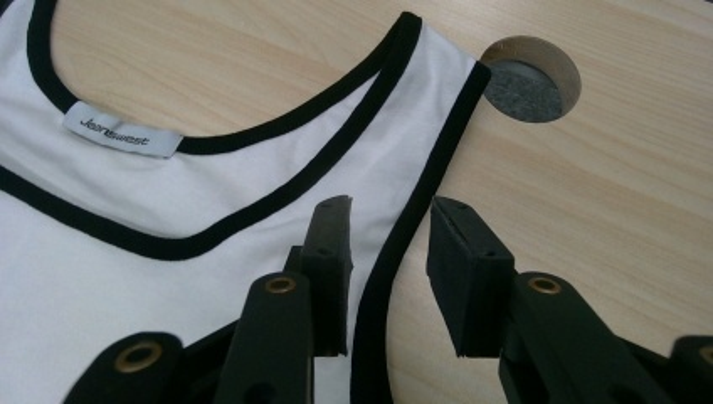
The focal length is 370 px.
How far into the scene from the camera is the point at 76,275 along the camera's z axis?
152mm

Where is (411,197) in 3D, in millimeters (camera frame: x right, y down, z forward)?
(24, -3, 159)

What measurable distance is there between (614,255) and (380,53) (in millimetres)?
140

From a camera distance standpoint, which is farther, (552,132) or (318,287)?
(552,132)

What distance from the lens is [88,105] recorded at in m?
0.18

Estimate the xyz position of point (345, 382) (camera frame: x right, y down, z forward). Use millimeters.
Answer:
(-4, 68, 138)

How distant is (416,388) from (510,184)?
9.4 centimetres

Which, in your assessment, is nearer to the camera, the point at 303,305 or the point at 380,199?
the point at 303,305

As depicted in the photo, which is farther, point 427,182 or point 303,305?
point 427,182

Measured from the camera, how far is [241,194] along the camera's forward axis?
16.1cm

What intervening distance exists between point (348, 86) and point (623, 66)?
13.7 cm

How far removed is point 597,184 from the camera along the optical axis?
16.2 cm

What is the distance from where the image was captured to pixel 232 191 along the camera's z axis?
0.16 m

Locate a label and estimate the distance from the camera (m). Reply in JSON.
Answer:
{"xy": [121, 130], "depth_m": 0.172}

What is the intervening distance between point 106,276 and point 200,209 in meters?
0.05

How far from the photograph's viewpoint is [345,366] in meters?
0.14

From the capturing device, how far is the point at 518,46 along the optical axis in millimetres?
191

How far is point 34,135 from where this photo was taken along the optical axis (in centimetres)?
17.2
